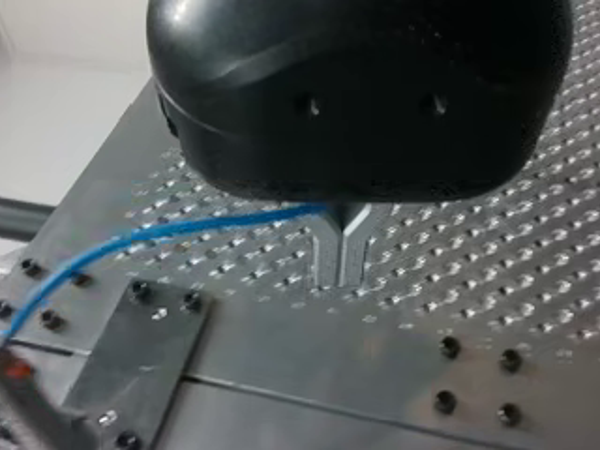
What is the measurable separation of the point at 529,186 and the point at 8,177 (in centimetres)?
136.1

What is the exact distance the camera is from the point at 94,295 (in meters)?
0.33

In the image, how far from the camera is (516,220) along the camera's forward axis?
1.169ft

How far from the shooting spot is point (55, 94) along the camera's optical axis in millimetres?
1636

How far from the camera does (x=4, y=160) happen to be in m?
1.46

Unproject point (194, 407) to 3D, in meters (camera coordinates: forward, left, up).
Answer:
(0.279, 0.052, -0.090)

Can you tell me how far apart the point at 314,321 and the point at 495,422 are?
0.338 feet

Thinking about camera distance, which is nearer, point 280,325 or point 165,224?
point 280,325

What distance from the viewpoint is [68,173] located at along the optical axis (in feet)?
4.66

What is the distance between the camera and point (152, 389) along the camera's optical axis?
28.2cm

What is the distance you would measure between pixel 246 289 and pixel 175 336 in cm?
4.9

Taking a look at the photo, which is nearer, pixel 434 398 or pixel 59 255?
pixel 434 398

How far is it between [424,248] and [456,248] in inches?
0.75

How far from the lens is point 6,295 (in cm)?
32.8

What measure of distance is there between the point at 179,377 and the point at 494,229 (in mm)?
206

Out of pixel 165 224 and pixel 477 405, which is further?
pixel 165 224

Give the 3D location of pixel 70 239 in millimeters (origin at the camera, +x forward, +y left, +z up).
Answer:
(357, 144, -9)

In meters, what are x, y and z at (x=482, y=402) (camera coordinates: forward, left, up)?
(0.278, -0.089, -0.087)

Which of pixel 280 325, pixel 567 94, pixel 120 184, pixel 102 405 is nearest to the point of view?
pixel 102 405

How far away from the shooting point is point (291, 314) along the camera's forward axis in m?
0.32

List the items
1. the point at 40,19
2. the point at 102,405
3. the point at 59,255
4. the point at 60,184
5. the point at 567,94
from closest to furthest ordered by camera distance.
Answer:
1. the point at 102,405
2. the point at 59,255
3. the point at 567,94
4. the point at 60,184
5. the point at 40,19

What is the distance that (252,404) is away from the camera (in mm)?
280

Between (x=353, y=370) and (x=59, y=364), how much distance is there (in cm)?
15.4
